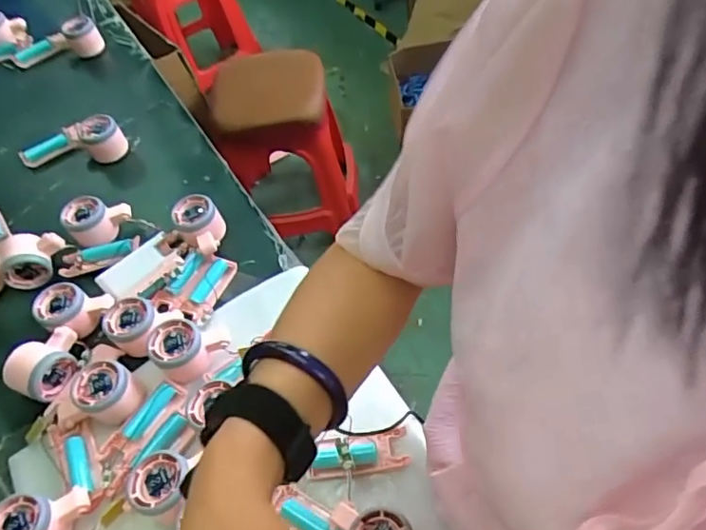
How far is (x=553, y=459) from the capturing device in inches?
9.25

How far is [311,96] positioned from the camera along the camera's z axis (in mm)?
1363

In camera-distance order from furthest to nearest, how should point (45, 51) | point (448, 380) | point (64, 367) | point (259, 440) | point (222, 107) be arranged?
1. point (222, 107)
2. point (45, 51)
3. point (64, 367)
4. point (448, 380)
5. point (259, 440)

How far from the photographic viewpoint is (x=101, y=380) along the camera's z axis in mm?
603

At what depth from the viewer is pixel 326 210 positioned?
1498 mm

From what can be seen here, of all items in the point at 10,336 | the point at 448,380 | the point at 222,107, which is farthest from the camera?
the point at 222,107

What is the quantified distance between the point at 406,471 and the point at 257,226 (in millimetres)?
390

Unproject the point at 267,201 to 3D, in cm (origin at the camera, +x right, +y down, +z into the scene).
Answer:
(-27.9, -21.1, 183.5)

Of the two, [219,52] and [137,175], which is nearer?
[137,175]

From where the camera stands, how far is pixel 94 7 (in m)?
1.16

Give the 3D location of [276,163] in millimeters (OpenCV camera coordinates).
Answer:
(-245, -333, 1814)

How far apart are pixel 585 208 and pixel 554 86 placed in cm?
5.4

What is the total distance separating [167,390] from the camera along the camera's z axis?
2.032 ft

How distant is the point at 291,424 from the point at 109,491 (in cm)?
37.8

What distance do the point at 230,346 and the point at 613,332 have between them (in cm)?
48.3

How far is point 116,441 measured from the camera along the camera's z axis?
1.959 ft

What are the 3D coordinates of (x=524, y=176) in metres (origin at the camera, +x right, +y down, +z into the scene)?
(0.081, -0.041, 0.251)

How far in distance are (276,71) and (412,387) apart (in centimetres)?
90.5

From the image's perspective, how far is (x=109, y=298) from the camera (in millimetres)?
707

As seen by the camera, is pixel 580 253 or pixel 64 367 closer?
pixel 580 253

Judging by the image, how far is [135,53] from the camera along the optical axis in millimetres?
1048

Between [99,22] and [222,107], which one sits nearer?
[99,22]

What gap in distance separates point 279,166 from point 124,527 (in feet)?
4.56
